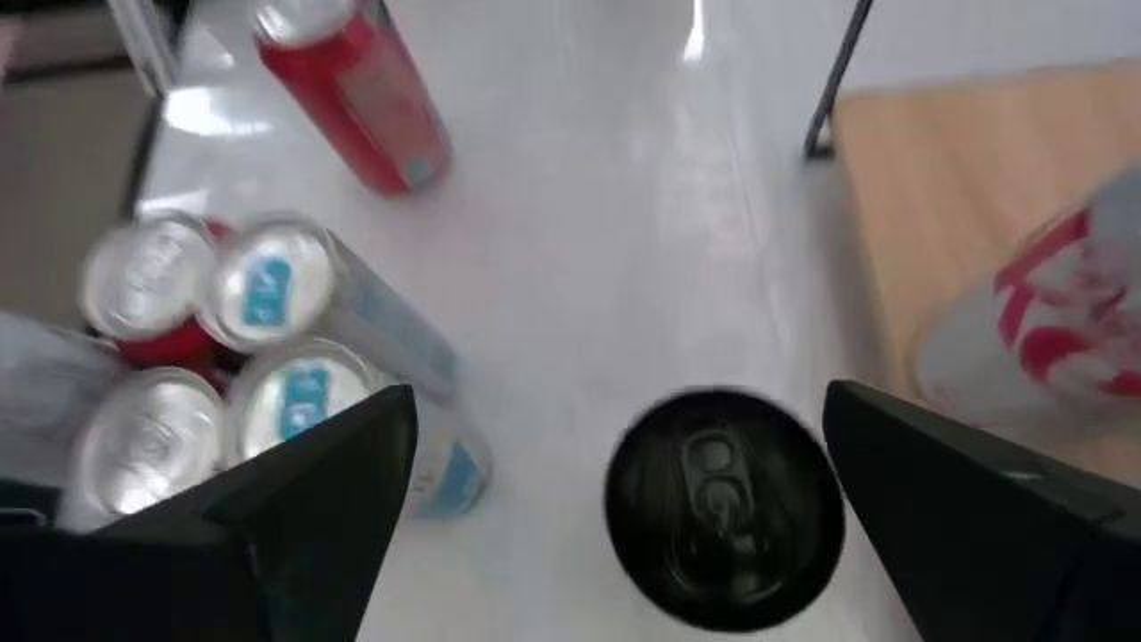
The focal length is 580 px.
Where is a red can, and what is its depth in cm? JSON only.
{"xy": [330, 45], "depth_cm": 25.3}
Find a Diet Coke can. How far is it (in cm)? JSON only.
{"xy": [1027, 359], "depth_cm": 17.0}
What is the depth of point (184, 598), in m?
0.05
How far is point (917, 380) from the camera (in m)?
0.24
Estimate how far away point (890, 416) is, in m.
0.09
